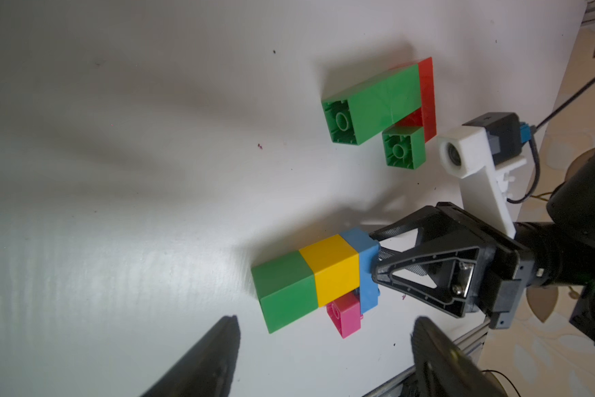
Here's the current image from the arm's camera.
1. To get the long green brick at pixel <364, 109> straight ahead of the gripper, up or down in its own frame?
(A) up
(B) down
A
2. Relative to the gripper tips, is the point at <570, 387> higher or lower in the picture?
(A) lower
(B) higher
A
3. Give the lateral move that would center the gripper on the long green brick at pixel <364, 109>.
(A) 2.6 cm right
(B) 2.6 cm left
A
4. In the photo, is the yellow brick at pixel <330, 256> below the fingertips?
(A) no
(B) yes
A
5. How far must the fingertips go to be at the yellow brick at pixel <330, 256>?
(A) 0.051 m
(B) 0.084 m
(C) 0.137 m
B
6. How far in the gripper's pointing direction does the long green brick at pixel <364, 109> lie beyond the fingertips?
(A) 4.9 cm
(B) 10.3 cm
B
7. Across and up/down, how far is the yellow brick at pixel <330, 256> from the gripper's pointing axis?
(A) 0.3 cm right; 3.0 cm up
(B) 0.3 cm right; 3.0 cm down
B
